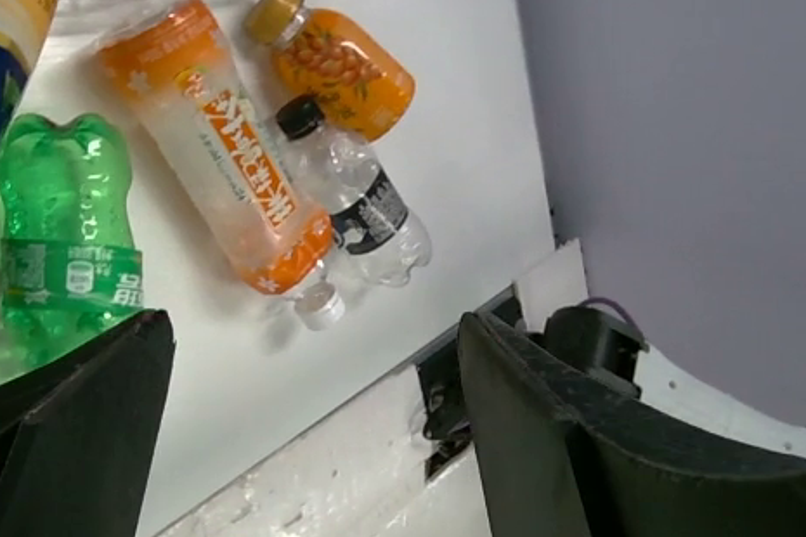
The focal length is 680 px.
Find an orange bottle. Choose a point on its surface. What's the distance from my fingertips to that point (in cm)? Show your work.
Where the fingertips would meet: pixel (312, 322), depth ≈ 14.9 cm
Orange bottle: pixel (325, 56), depth ≈ 44.4 cm
Ahead = object depth - fingertip depth = 44.4 - 14.9 = 29.5 cm
Right of the fingertips ≈ -0.4 cm
Down from the fingertips ≈ -14.2 cm
Total distance = √(ahead² + right² + down²) = √(29.5² + (-0.4)² + (-14.2)²) = 32.7 cm
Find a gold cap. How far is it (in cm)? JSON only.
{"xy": [267, 21], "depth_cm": 43.8}
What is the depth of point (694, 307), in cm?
81.5
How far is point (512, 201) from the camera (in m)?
0.75
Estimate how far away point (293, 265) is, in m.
0.41
